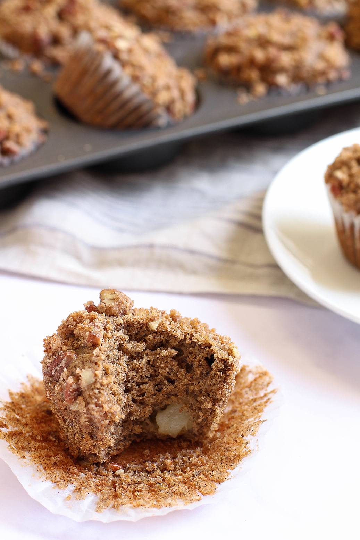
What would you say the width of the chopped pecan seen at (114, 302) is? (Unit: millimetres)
10 mm
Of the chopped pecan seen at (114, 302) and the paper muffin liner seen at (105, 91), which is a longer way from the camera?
the paper muffin liner
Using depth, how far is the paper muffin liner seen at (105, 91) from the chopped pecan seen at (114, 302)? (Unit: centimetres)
16.2 cm
